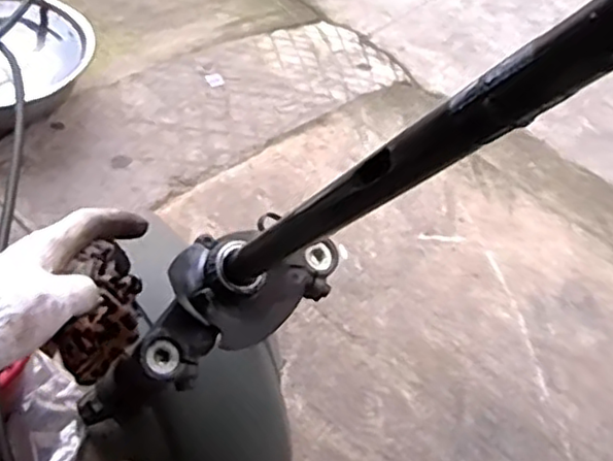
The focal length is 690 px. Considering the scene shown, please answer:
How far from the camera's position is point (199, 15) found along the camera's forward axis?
5.231 ft

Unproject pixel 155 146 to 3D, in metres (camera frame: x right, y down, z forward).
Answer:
(-0.263, -0.145, 1.181)

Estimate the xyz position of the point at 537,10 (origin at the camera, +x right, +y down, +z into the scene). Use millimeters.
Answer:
(626, -598, 1896)

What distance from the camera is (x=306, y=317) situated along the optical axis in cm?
100.2

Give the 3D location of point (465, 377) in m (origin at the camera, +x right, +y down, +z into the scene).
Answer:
(0.227, 0.212, 1.017)

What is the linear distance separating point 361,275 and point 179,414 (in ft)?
1.475

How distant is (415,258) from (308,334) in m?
0.265

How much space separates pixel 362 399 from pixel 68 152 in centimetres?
63.2

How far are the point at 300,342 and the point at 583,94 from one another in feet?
3.498

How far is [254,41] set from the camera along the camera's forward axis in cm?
155.3

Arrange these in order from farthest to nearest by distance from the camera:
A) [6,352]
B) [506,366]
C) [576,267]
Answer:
[576,267] → [506,366] → [6,352]

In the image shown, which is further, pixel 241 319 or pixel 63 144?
pixel 63 144

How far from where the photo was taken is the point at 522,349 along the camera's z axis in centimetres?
107.8

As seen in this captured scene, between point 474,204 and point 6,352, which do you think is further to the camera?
point 474,204

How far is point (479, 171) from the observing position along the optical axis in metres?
1.410

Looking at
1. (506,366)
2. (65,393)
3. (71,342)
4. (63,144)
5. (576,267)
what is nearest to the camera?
(71,342)

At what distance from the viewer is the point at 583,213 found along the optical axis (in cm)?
142.7

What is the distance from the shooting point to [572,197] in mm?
1449

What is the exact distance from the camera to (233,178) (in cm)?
118.5

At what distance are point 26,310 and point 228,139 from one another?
87.9 cm

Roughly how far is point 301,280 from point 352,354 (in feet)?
1.483

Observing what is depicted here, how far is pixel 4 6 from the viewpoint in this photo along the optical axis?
4.164ft

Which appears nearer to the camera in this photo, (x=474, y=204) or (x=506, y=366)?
(x=506, y=366)
